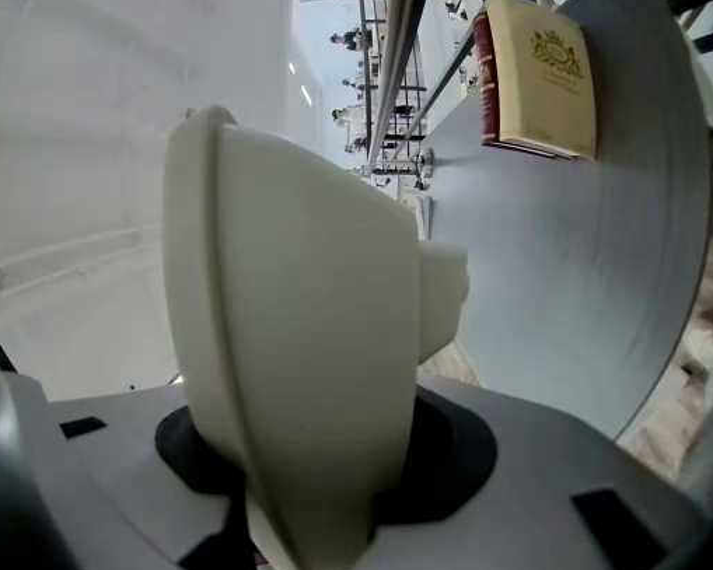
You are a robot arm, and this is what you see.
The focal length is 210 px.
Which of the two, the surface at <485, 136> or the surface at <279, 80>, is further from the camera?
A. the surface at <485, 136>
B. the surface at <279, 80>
B. the surface at <279, 80>
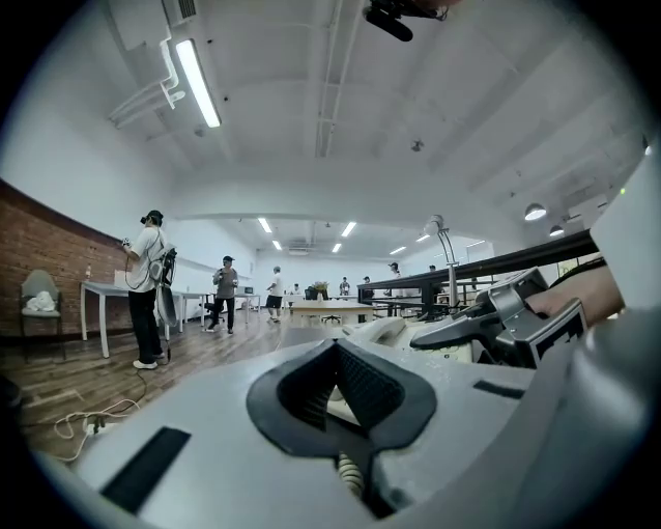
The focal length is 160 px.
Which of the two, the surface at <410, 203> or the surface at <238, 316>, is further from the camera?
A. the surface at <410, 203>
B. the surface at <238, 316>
B. the surface at <238, 316>
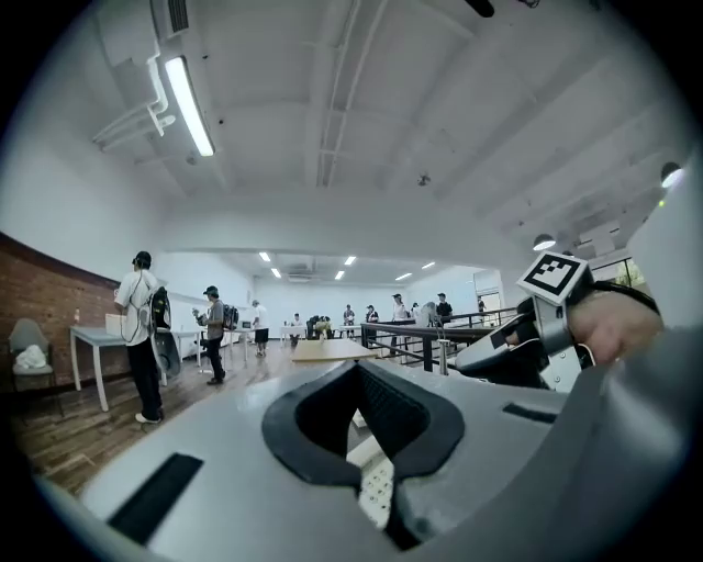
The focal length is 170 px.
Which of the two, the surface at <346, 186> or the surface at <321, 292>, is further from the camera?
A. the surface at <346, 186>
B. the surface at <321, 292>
B. the surface at <321, 292>
